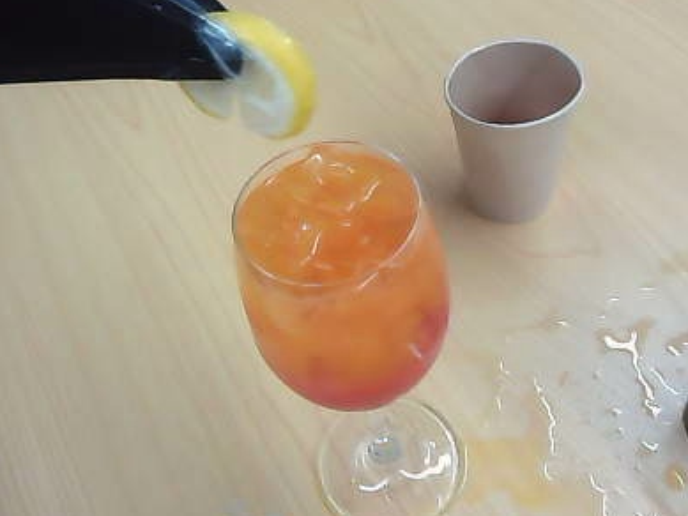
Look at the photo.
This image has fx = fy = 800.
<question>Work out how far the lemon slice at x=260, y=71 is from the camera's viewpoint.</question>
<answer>23.6 centimetres</answer>
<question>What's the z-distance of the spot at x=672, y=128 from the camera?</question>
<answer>53.9 centimetres</answer>
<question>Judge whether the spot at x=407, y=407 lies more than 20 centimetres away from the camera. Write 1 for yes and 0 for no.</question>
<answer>1</answer>
